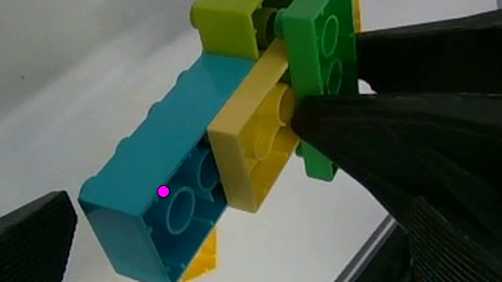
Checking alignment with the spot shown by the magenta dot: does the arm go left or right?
left

